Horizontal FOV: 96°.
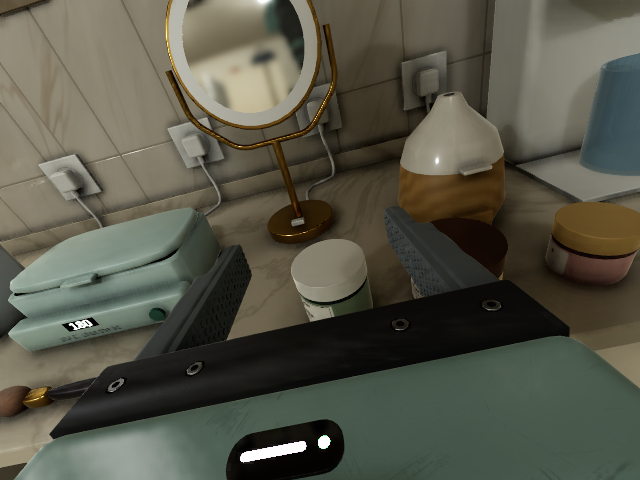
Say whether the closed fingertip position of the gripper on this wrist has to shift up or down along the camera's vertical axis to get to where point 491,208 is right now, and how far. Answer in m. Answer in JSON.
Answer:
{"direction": "up", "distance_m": 0.039}

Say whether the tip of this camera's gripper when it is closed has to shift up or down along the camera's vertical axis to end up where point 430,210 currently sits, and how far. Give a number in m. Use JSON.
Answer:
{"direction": "up", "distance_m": 0.037}

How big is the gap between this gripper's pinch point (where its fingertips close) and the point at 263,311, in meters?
0.178

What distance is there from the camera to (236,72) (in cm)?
34.3

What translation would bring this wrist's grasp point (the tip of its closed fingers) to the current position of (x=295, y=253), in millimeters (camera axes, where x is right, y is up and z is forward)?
(-32, -17, 227)

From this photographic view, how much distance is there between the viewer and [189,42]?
331 millimetres

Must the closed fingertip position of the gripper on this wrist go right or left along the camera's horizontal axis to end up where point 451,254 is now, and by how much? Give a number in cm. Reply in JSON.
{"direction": "right", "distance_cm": 5.3}

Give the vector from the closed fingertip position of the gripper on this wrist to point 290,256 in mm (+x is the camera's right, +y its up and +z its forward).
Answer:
(-39, -21, 224)

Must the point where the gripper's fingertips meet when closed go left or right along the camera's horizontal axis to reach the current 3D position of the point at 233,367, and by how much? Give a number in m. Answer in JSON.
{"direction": "left", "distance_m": 0.017}

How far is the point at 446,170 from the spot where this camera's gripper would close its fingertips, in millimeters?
205

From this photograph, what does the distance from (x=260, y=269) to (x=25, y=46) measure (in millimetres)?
557

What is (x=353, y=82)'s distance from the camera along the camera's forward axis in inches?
21.46

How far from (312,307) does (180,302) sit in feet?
0.493

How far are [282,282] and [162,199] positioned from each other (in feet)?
1.401

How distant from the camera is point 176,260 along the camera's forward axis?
34.2 cm

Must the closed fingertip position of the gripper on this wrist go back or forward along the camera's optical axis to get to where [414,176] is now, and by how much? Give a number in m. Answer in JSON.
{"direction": "forward", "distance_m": 0.154}

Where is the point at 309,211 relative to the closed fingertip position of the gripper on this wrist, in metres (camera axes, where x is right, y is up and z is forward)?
(-0.014, 0.049, 0.284)

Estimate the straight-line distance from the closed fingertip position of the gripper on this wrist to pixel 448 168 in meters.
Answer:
0.206

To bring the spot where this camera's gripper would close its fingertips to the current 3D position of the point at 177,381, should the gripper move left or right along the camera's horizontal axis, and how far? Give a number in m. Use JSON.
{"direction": "left", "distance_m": 0.030}

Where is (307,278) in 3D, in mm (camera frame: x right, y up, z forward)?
(-11, -34, 254)
